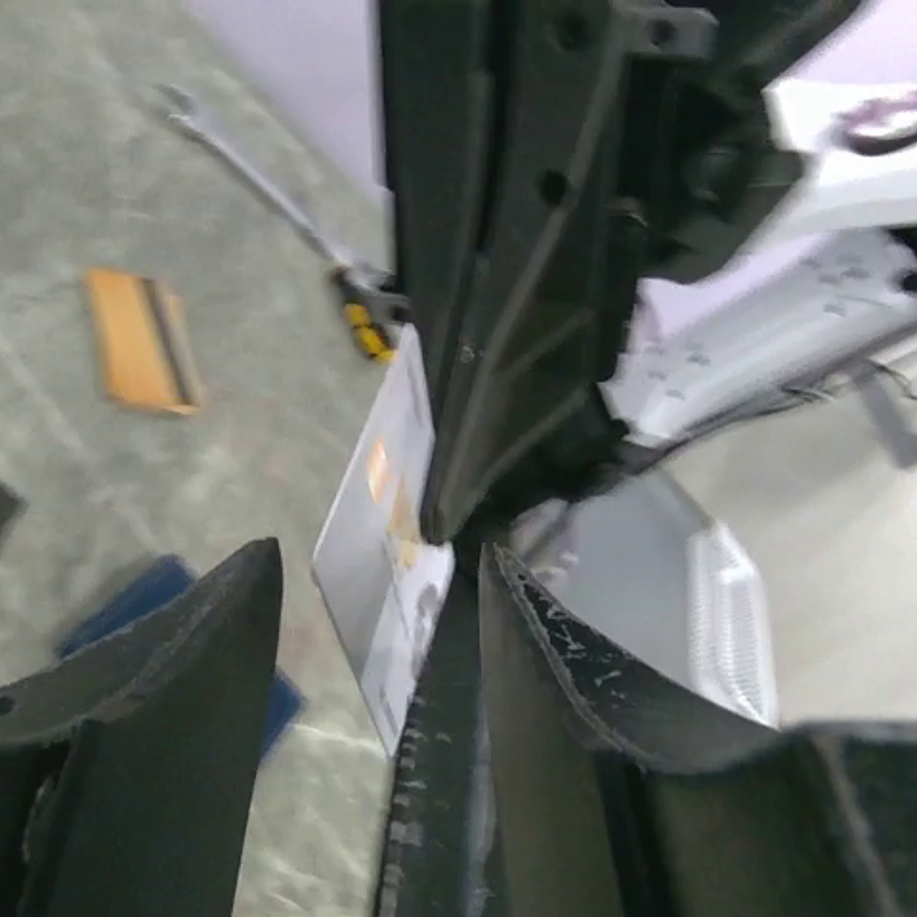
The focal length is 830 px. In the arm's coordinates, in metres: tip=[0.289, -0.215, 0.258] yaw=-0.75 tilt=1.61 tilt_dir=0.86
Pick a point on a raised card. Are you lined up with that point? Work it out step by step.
Raised card: pixel (381, 526)
Going straight down, the gripper lands at: (378, 560)
Gap right in the image ≈ 0.000 m
Gap up in the image ≈ 0.006 m
Image right, in the arm's axes = (cos(yaw), sin(yaw)) = (cos(-0.75), sin(-0.75)) = (0.732, -0.682)
Image up, in the arm's axes = (-sin(yaw), cos(yaw)) = (0.682, 0.732)
Move = gap right · image right + gap up · image up = 0.000 · (0.732, -0.682) + 0.006 · (0.682, 0.732) = (0.004, 0.004) m
Target = tip + move = (0.289, -0.215) + (0.004, 0.004) = (0.293, -0.211) m
Length of the move = √(0.004² + 0.004²) = 0.006 m
Lined up (within 0.02 m)? 0.006 < 0.02, so yes
